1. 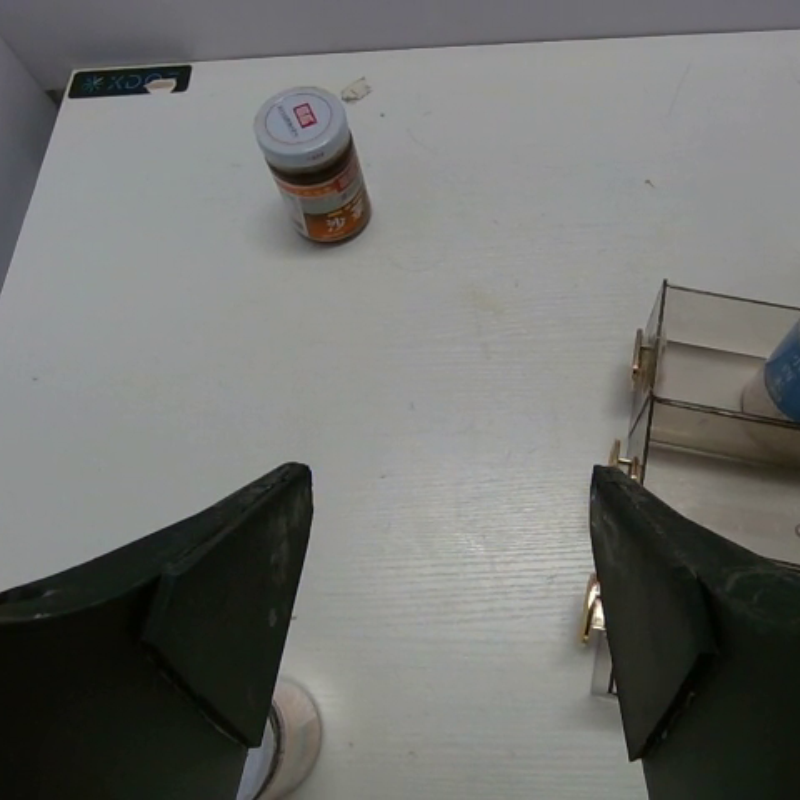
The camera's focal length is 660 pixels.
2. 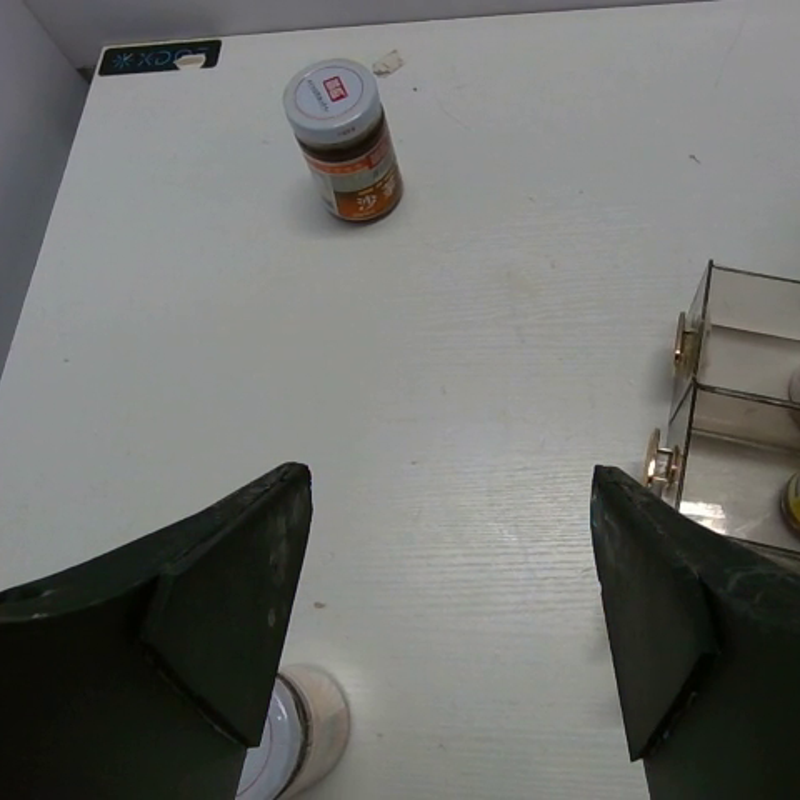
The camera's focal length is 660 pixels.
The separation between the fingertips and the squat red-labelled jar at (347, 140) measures 0.333 m.
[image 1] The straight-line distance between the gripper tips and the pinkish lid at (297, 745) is 0.245 m.
